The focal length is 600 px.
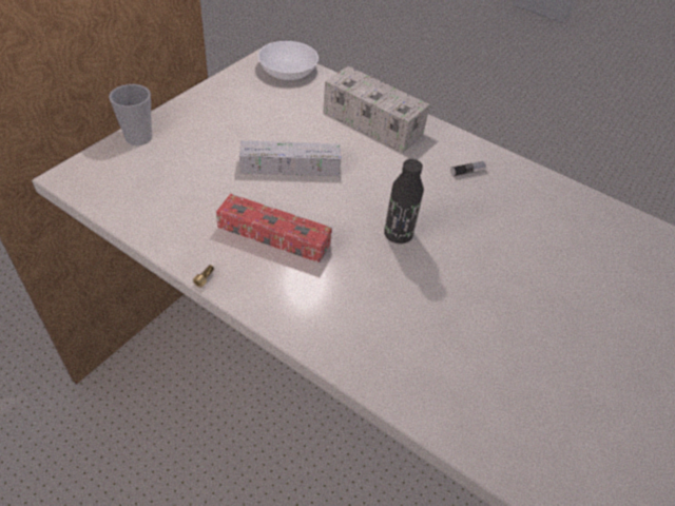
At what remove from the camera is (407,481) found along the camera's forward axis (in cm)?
165.8

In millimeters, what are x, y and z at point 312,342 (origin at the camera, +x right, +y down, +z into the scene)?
(-35, 125, 838)

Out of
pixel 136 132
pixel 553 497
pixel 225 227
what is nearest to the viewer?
pixel 553 497

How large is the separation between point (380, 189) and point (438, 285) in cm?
22.9

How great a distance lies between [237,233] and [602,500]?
62.9 centimetres

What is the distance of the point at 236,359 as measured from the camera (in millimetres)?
1876

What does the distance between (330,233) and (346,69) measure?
0.415 meters

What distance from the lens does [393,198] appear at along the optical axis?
3.011ft

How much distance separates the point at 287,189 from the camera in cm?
104.6

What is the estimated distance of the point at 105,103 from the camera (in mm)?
1363

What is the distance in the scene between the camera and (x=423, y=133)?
1.172m

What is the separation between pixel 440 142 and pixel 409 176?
0.315m

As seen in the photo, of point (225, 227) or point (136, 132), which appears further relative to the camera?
point (136, 132)

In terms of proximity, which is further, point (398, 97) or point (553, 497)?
point (398, 97)

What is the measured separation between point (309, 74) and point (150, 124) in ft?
1.260

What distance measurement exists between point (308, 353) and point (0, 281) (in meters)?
1.615

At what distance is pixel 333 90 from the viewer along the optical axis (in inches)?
45.35

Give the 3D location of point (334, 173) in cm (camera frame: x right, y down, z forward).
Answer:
(-0.5, -14.3, 107.2)

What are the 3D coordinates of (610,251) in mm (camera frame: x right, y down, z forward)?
(455, -3, 1000)

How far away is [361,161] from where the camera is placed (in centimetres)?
111.1

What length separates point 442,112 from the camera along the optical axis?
2.863 meters

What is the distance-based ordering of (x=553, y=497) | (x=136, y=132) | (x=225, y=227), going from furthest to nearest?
(x=136, y=132) → (x=225, y=227) → (x=553, y=497)
